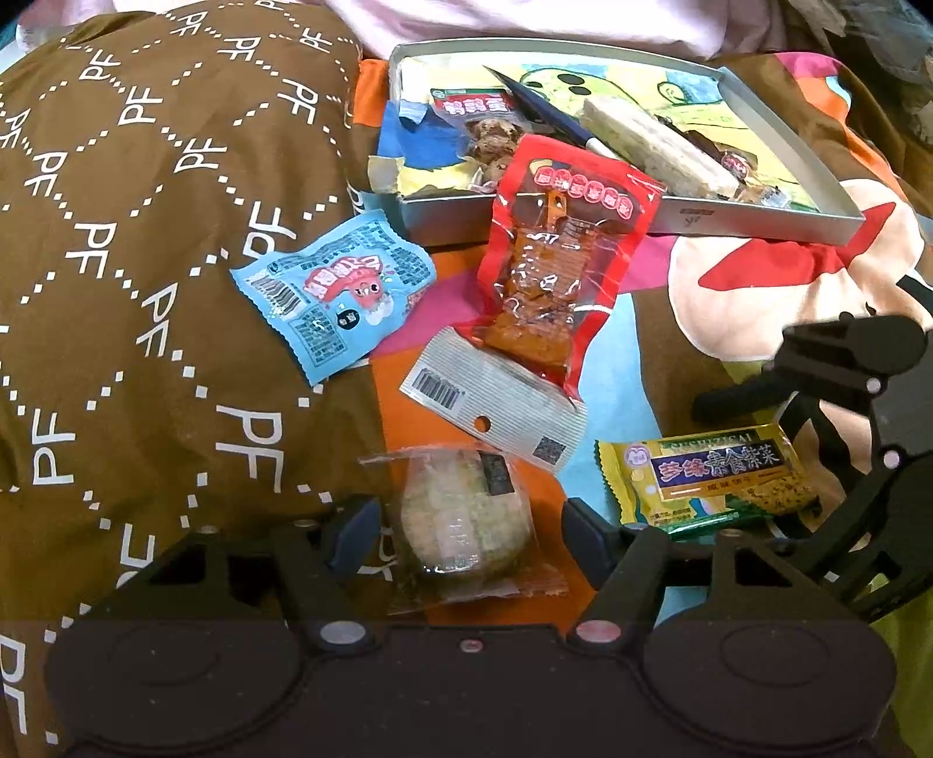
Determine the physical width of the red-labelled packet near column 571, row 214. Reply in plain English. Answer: Approximately 65 millimetres.
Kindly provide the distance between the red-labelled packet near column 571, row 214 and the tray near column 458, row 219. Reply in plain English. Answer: It's about 58 millimetres.
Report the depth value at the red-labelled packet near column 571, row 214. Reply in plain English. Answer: Looks like 191 millimetres.
